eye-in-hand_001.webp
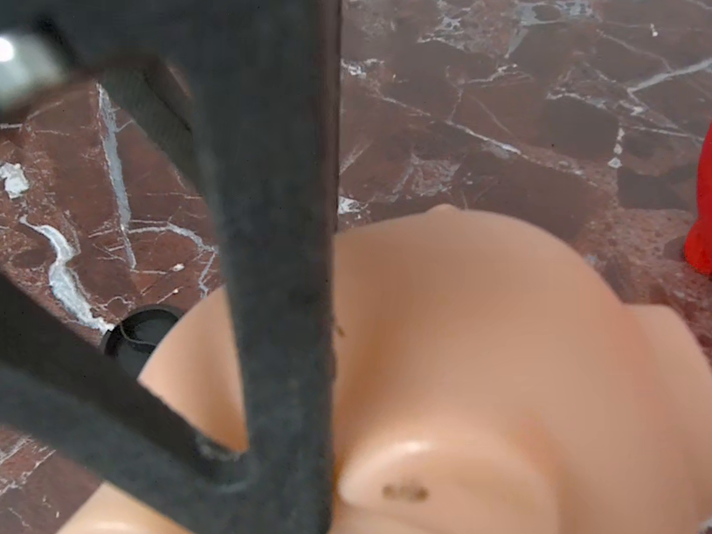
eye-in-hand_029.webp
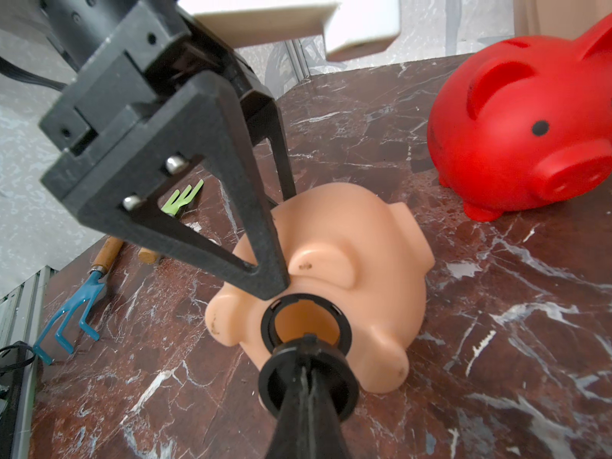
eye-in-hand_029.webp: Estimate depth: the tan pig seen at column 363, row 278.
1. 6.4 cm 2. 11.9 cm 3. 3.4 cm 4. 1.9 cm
2. 11.9 cm

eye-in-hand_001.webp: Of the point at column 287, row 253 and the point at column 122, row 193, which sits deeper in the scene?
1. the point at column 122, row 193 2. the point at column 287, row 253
1. the point at column 122, row 193

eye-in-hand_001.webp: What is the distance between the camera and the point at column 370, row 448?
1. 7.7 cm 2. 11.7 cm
1. 7.7 cm

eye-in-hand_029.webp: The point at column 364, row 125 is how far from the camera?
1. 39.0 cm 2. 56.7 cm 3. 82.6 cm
1. 39.0 cm

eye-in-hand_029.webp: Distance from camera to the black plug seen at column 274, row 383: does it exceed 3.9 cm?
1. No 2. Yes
2. Yes

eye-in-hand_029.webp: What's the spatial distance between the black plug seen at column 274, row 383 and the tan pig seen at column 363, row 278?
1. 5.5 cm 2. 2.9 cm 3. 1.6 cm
1. 5.5 cm

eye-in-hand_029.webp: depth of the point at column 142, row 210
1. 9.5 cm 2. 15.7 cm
1. 9.5 cm

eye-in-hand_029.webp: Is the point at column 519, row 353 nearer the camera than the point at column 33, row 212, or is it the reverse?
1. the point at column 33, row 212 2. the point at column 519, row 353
2. the point at column 519, row 353

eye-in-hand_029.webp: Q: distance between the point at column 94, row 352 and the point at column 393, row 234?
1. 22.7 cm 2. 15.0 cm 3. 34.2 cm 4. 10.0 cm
3. 34.2 cm

